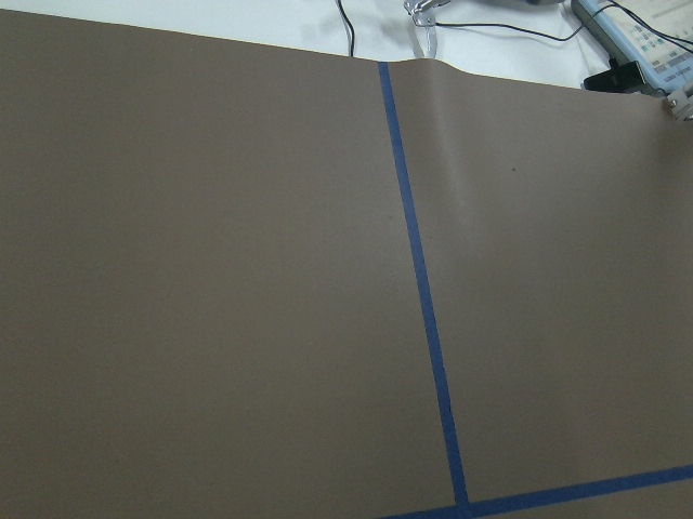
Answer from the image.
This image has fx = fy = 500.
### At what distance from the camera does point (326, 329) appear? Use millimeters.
366 mm or so.

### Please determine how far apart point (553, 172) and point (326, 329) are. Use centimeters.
That's roughly 29.3 cm.

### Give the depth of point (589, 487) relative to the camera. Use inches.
About 14.9 in from the camera.

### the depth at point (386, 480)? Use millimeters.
It's about 336 mm away.

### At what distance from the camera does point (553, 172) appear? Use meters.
Point (553, 172) sits about 0.501 m away.

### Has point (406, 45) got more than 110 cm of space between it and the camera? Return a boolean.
false

